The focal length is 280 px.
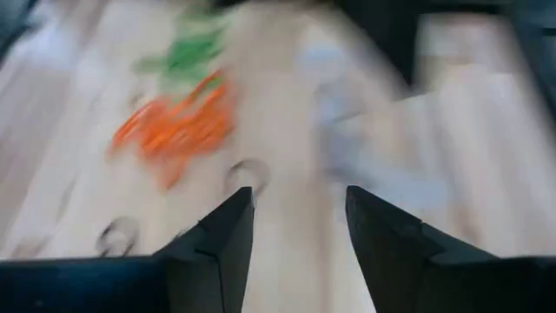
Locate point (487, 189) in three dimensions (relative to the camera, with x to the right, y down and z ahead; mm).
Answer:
(244, 41, 327)

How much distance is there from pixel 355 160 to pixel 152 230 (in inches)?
9.18

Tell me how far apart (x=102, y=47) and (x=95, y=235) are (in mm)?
256

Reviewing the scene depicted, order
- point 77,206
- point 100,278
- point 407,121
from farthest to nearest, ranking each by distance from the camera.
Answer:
point 407,121 → point 77,206 → point 100,278

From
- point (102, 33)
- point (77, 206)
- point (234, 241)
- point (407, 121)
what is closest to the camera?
point (234, 241)

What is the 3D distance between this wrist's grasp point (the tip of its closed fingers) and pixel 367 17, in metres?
0.101

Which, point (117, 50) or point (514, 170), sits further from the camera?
point (117, 50)

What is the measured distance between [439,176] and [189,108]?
1.006 feet

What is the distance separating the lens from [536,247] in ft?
0.990

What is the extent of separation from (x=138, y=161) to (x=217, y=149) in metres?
0.087

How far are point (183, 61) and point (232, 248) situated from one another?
1.176ft

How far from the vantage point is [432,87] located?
0.389 m

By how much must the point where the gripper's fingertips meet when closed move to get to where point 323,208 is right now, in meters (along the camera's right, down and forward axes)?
(0.038, 0.039, 0.196)

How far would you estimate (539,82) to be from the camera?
15.42 inches

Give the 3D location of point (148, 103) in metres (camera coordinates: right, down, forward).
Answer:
(-0.159, -0.063, 0.347)

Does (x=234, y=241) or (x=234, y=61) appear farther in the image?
(x=234, y=61)

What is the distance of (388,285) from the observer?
77 millimetres

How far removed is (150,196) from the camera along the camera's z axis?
0.978 feet

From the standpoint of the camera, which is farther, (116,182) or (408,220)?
(116,182)

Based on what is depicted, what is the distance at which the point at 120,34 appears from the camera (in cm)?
39.6

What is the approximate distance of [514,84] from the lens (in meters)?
0.402

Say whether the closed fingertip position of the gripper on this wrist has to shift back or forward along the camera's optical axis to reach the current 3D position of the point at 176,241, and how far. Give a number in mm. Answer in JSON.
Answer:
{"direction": "back", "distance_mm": 43}

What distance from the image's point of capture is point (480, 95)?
39.0 centimetres

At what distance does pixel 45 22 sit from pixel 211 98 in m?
0.275

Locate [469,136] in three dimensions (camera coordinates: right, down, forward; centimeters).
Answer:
(24.4, -2.4, 35.9)

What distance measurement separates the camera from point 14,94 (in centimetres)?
34.2

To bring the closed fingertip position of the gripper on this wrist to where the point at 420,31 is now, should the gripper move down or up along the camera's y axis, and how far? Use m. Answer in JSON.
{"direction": "up", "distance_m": 0.078}
